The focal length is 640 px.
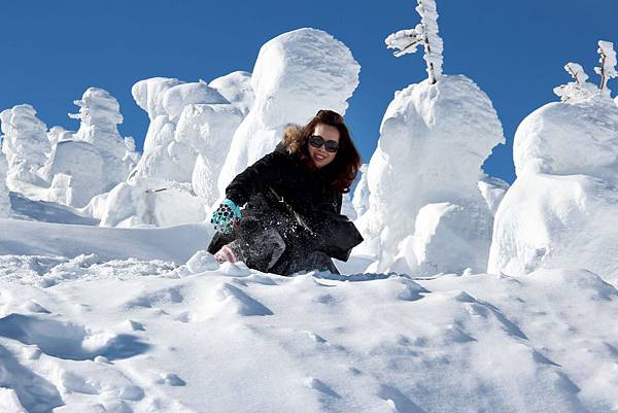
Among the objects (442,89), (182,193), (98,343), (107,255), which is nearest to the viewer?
(98,343)

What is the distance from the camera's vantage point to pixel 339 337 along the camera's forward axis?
2.05m

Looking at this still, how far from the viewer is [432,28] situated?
394 inches

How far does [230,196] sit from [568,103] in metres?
5.24

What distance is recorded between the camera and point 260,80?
12.0m

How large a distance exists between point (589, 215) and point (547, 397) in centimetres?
474

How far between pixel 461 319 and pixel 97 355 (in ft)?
3.98

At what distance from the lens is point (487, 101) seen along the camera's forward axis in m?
9.75

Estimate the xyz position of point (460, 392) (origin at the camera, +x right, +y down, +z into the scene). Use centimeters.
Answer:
(43, 52, 178)

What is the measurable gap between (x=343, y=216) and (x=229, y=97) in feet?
71.0

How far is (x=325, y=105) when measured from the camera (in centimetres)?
1137

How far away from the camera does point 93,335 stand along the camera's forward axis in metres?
2.00

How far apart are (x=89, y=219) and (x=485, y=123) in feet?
62.5

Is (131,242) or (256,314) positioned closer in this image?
(256,314)

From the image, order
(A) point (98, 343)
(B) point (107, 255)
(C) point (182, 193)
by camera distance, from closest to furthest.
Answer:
(A) point (98, 343), (B) point (107, 255), (C) point (182, 193)

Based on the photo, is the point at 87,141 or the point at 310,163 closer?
the point at 310,163

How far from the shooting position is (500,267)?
7.03 metres

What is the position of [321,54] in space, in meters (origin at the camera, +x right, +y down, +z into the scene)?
(0.23, -2.73, 11.39)

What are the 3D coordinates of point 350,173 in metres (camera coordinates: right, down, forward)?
(0.26, -0.20, 3.94)

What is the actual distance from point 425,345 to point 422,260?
23.7 feet

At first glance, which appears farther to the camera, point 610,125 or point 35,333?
point 610,125

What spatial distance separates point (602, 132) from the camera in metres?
6.92

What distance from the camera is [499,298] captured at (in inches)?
98.7
